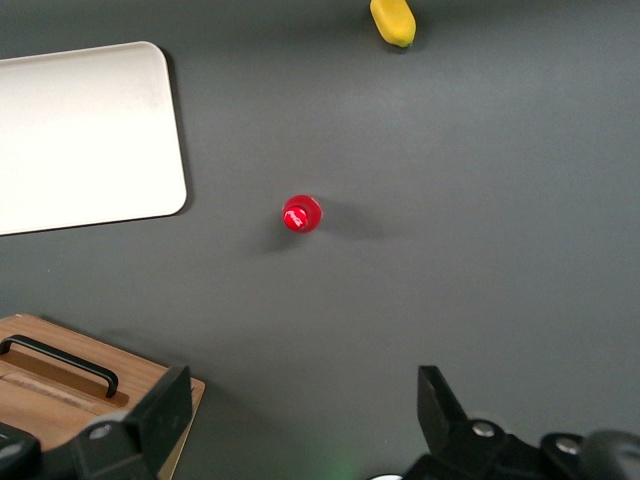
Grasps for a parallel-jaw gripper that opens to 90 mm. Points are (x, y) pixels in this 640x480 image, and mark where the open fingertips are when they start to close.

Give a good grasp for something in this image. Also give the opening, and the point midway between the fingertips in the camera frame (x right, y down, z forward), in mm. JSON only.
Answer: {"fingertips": [[286, 195], [314, 235]], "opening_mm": 64, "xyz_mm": [-31, -32, 501]}

